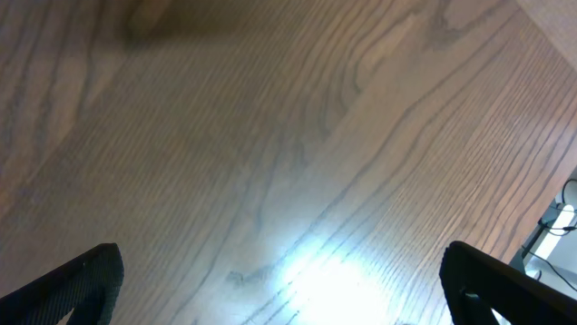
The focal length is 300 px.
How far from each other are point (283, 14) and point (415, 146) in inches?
7.22

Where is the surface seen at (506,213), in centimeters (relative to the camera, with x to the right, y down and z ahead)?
(25.0, 5.9, 33.8)

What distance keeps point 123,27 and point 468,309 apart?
283 mm

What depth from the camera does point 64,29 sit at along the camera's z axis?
0.226m

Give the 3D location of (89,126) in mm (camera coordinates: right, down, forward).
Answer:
(-163, -29, 237)

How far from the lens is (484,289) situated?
0.075 m

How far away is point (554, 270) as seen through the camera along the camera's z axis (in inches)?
51.89

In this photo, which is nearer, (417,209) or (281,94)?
(281,94)

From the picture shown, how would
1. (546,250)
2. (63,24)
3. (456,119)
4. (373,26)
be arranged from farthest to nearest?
1. (546,250)
2. (456,119)
3. (373,26)
4. (63,24)

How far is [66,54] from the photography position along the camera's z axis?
0.749 feet

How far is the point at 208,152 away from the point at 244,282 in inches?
5.03

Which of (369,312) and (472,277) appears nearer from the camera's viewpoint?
(472,277)

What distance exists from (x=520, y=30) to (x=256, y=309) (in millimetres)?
400

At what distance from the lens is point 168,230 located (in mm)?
260

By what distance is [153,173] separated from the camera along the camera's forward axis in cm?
25.2

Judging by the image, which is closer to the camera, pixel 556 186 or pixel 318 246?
pixel 318 246

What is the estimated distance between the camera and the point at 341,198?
29.2 centimetres

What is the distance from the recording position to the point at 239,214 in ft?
0.892

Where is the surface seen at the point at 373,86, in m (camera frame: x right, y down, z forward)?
(0.082, -0.074, 0.287)

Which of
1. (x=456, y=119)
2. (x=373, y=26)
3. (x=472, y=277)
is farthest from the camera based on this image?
(x=456, y=119)

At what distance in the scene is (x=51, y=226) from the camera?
23.9 cm

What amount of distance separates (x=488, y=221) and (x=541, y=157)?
0.321ft

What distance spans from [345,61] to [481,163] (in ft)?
0.626
